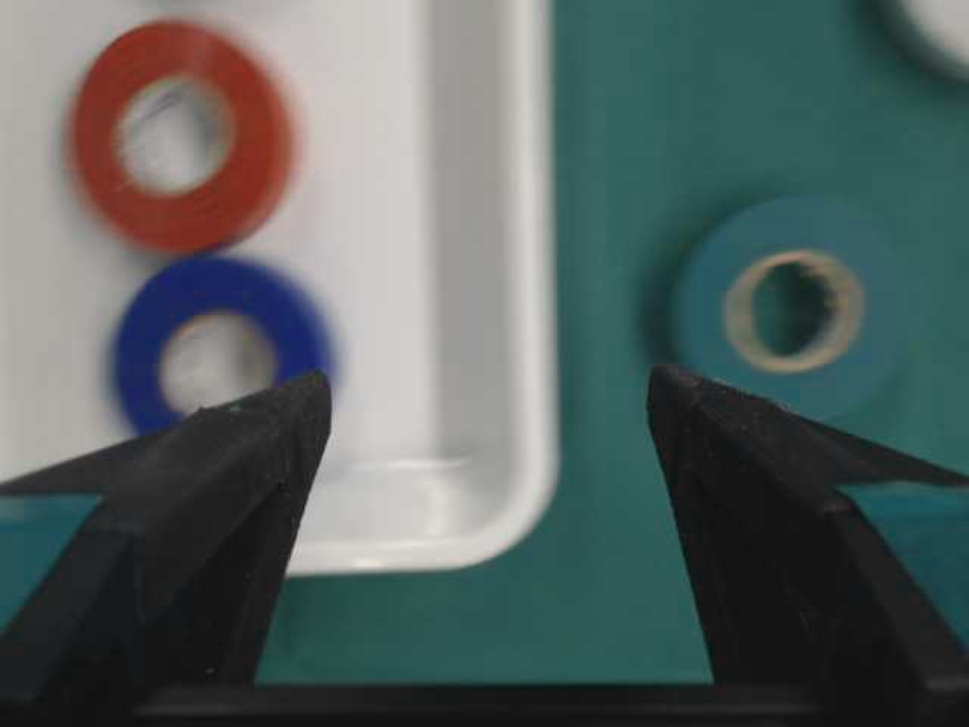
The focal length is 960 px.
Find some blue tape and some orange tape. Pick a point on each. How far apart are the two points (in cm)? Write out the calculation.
Blue tape: pixel (789, 223), depth ≈ 29.7 cm
Orange tape: pixel (220, 211), depth ≈ 31.3 cm
Difference in the image plane ≈ 18.0 cm
Depth difference = 31.3 − 29.7 = 1.6 cm
Total distance = √(difference in the image plane² + depth difference²) = √(18.0² + 1.6²) = 18.1 cm
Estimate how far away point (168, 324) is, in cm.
31.7
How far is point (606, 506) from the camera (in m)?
0.328
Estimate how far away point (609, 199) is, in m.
0.320
